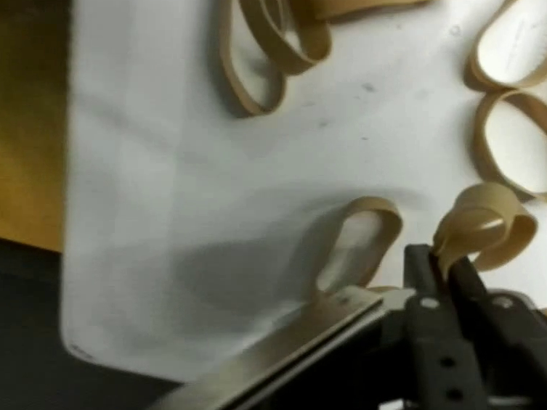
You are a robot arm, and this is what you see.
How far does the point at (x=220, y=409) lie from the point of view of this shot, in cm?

9.0

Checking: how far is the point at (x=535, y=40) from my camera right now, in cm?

18.8

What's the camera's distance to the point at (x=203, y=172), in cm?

22.2

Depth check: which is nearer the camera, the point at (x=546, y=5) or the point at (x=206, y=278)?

point at (x=546, y=5)

